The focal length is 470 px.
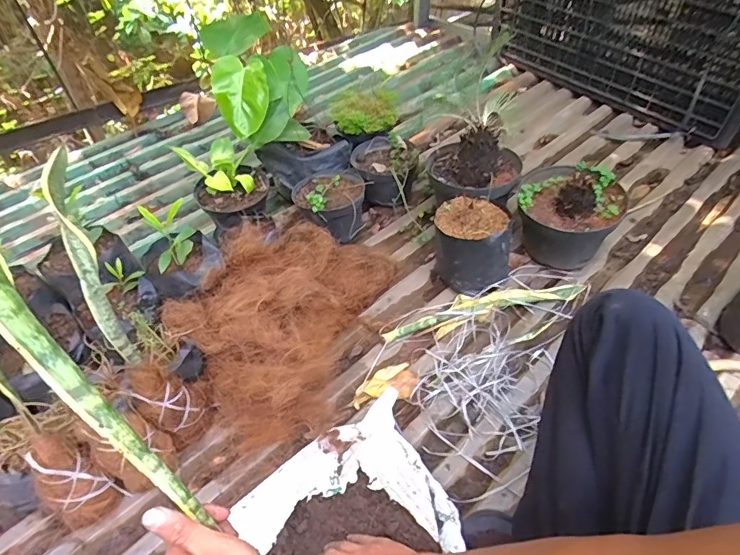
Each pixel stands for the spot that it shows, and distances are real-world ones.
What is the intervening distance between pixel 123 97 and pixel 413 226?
1.11 metres

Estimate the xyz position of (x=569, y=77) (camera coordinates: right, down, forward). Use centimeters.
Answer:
(66.1, -66.5, 154.9)

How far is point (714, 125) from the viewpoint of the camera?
126.1 cm

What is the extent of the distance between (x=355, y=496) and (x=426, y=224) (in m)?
0.69

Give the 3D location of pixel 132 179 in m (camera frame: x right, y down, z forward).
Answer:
(-0.707, -0.293, 1.392)

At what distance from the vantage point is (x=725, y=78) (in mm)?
1274

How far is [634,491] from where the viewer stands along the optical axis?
473mm

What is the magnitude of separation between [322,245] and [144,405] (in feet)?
1.50

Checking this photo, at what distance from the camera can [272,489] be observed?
712 mm

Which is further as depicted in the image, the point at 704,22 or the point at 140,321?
the point at 704,22

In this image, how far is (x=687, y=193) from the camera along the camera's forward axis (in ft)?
3.86

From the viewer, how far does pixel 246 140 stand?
1055mm

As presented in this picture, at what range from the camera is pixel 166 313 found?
2.846ft

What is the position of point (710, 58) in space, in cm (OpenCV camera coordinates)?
(96.5, -61.9, 132.1)

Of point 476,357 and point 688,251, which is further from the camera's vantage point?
point 688,251

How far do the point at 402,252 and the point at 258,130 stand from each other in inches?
16.93

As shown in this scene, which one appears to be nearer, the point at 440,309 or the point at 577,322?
the point at 577,322

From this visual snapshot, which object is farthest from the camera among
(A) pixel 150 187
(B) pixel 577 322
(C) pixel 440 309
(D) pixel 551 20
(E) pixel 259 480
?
(D) pixel 551 20

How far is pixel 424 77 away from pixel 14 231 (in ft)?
4.61

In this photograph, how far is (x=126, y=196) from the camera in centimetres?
132.1

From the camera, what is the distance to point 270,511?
67.5 centimetres

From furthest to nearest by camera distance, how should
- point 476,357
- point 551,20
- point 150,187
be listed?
1. point 551,20
2. point 150,187
3. point 476,357

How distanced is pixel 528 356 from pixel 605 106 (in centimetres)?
102.8
